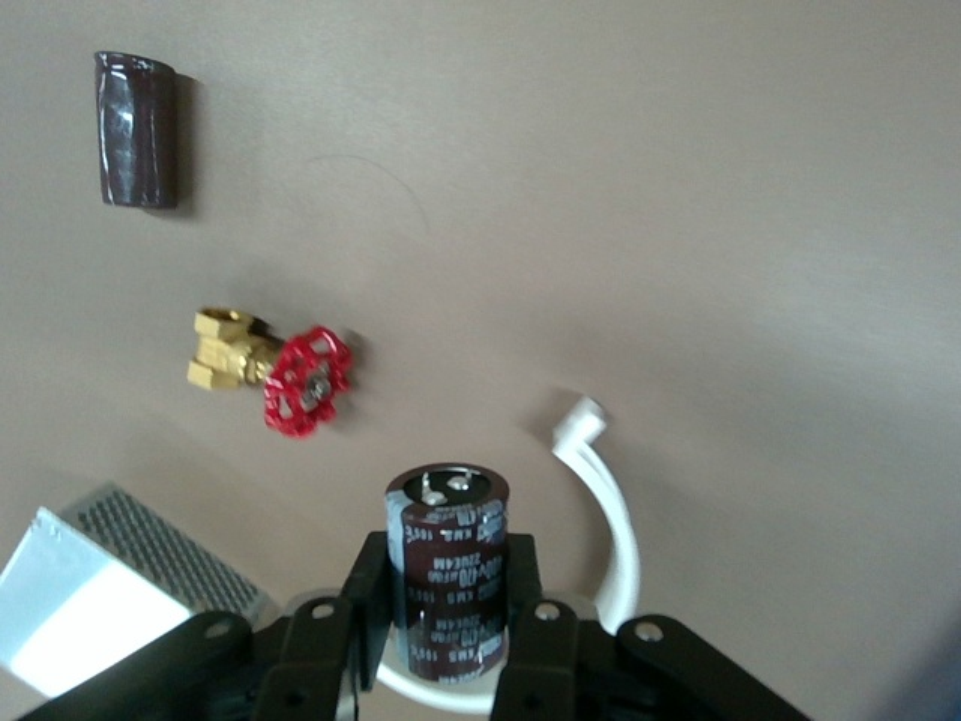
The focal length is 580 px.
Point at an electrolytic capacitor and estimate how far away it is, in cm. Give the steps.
Position in the image: (446, 564)
Edge pixels: (446, 463), (446, 682)
Size in the image = 682 − 463 = 219 px
Physical size ≈ 5.2 cm
Depth = focal length × physical size / size in the image = 580 × 5.2 / 219 = 13.8 cm
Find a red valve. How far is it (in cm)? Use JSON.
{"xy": [307, 383], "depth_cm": 24.9}
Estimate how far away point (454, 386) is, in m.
0.28
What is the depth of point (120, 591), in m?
0.28
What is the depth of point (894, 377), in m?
0.27
